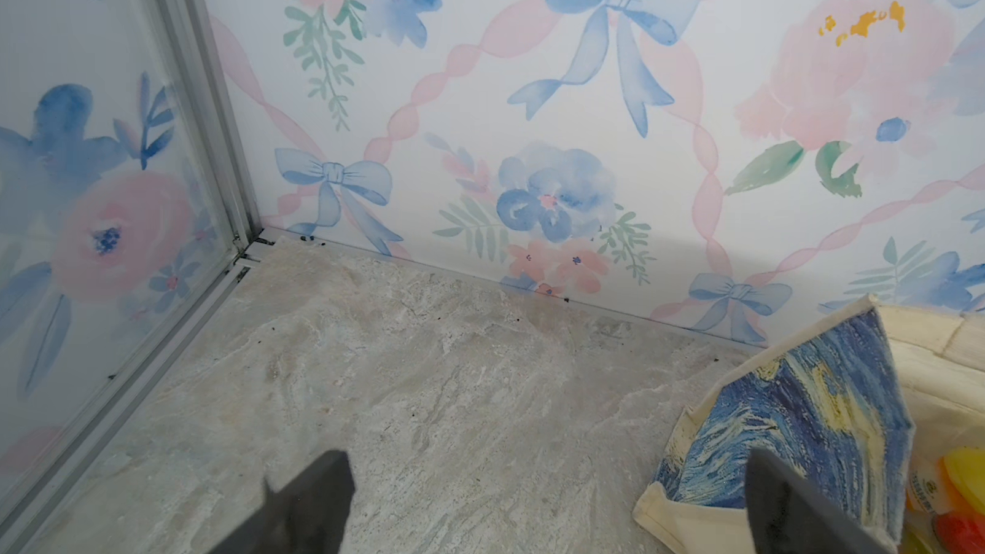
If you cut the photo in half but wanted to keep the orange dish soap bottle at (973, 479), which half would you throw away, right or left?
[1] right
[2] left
2
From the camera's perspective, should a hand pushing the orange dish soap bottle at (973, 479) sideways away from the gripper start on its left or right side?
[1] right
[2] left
2
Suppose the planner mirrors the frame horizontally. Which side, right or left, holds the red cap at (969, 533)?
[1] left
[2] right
1
